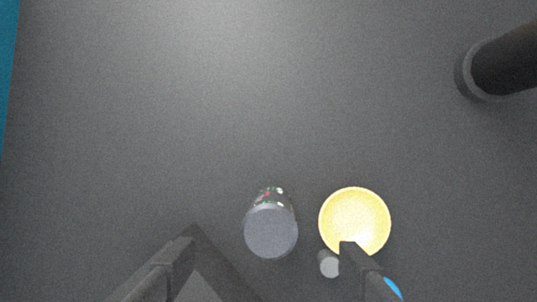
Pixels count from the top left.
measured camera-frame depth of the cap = 12.5 inches.
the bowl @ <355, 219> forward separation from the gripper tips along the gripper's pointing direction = 7.5 inches.
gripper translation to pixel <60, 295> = Left: 12.4 inches / down: 6.0 inches / forward: 8.4 inches.
